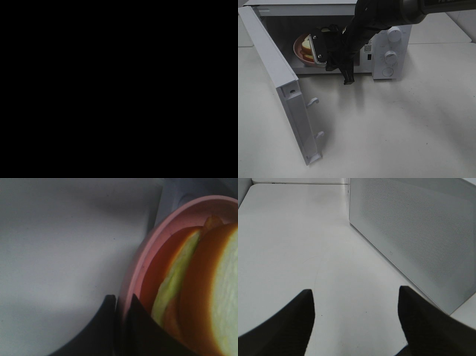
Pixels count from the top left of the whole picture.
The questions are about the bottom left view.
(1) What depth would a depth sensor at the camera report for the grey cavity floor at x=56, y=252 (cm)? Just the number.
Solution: 20.5
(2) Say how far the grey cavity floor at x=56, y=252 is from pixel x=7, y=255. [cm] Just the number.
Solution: 4.5
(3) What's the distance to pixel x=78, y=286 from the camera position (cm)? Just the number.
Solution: 21.6
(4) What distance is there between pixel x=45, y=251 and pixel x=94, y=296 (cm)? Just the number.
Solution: 7.8
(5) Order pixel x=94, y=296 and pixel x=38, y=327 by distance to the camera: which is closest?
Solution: pixel x=38, y=327
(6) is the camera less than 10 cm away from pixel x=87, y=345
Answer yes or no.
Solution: yes
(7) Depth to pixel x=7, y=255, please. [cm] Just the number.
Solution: 18.3
